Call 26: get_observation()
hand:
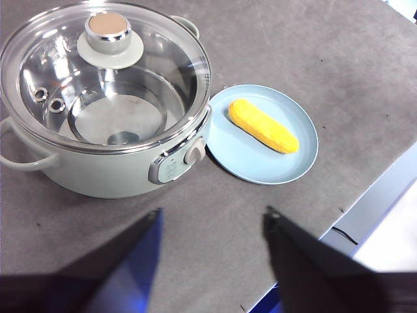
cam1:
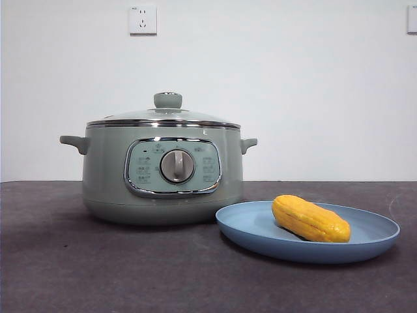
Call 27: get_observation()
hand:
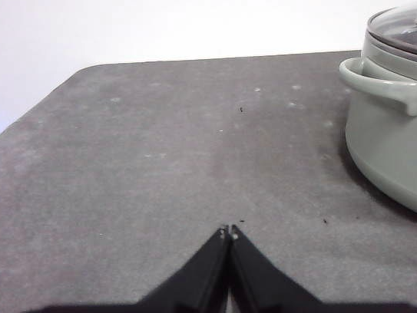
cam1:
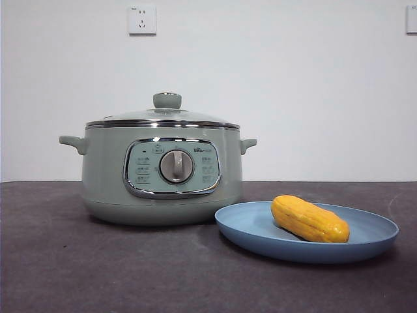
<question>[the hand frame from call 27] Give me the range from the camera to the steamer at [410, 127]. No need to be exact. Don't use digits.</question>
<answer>Twenty-five centimetres.</answer>
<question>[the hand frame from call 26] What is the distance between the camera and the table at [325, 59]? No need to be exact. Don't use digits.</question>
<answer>Sixty-five centimetres.</answer>
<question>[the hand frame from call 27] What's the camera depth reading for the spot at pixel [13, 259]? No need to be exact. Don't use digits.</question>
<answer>Thirty centimetres.</answer>
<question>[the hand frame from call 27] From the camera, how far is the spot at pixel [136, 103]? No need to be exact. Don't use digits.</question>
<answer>Fifty-eight centimetres.</answer>
